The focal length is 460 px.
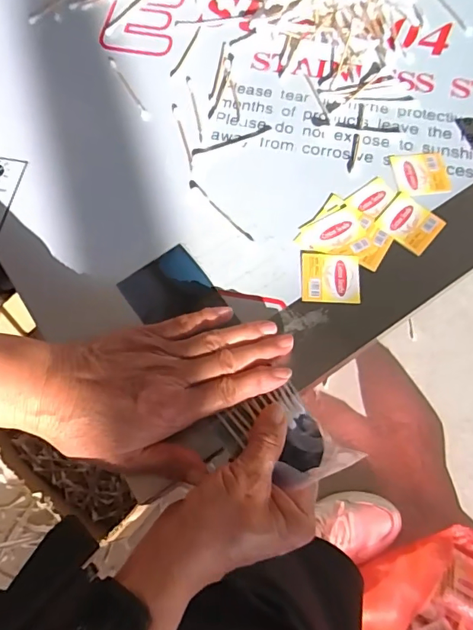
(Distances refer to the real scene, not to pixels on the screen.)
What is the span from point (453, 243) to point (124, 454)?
29.0 cm

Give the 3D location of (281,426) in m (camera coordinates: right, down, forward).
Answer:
(0.029, 0.072, 0.299)

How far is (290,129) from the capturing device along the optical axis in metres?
0.404

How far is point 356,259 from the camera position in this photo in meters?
0.361

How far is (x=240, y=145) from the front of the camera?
0.398 metres

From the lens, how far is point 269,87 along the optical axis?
42.1 centimetres

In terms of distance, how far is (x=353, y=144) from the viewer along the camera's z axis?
398 mm

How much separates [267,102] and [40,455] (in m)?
0.553

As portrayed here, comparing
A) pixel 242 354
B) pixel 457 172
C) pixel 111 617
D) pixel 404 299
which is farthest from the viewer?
pixel 457 172

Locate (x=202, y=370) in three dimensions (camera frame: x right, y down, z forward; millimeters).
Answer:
(-22, 37, 305)

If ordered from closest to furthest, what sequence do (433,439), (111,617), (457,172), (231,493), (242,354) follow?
(111,617) < (231,493) < (242,354) < (457,172) < (433,439)

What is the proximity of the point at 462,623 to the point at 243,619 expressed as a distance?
0.468 meters

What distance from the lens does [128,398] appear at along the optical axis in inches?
11.24

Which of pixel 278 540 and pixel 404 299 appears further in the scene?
pixel 404 299

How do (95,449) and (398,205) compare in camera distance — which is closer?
(95,449)

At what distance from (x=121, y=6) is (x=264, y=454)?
0.446 metres

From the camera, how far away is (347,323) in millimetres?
341

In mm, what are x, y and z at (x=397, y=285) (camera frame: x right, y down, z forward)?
(123, -22, 353)

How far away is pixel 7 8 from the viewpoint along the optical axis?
1.467ft

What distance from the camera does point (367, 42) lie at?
43.0cm

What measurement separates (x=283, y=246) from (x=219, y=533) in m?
0.212

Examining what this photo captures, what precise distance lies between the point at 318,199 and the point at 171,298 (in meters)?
0.144

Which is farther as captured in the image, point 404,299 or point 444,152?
point 444,152
